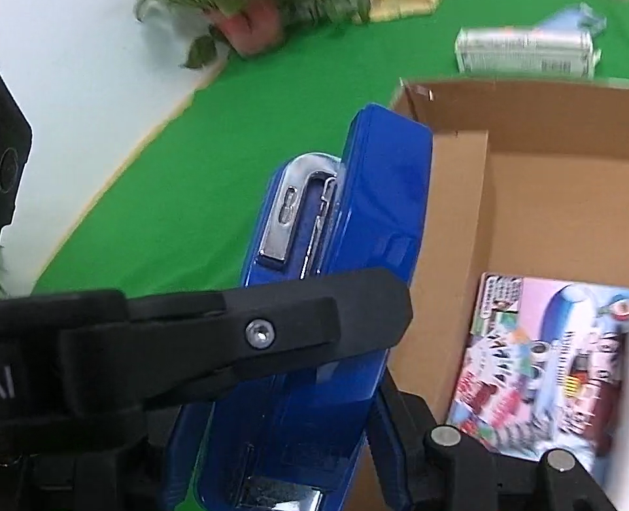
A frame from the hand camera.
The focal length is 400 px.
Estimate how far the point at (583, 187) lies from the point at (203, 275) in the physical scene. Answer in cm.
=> 35.8 cm
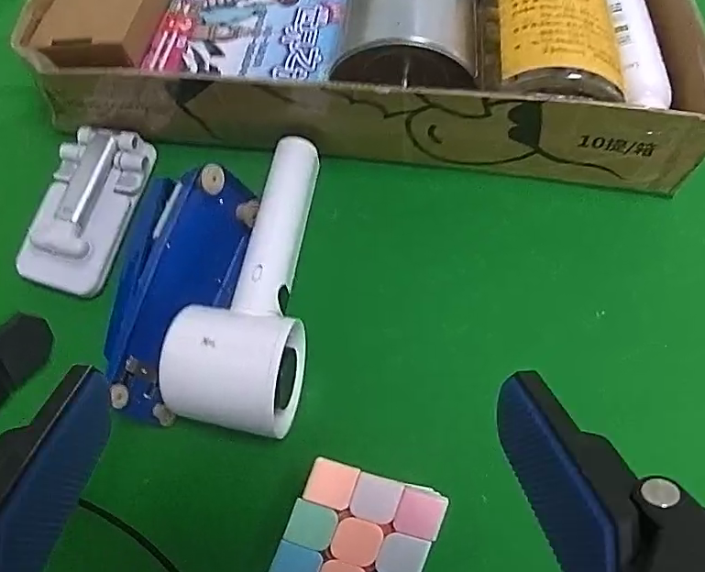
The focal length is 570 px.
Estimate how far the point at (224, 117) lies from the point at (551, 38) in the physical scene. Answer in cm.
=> 19.4 cm
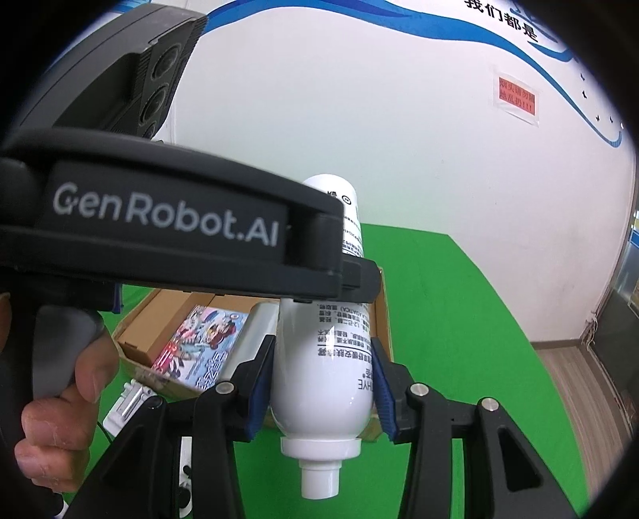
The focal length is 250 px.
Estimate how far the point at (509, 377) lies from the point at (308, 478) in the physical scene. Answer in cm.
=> 54.7 cm
